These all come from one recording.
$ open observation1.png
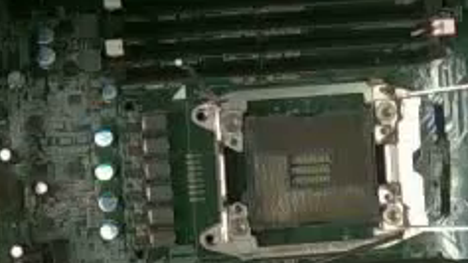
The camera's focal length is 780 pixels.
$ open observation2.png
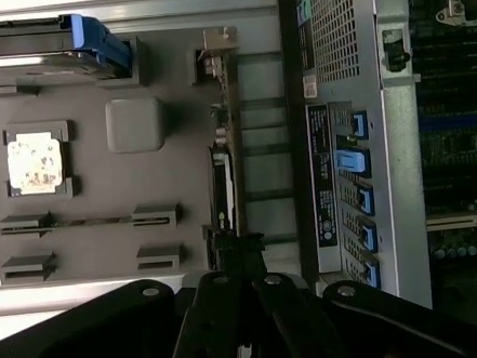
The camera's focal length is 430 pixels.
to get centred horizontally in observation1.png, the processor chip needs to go left.
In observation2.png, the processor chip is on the left.
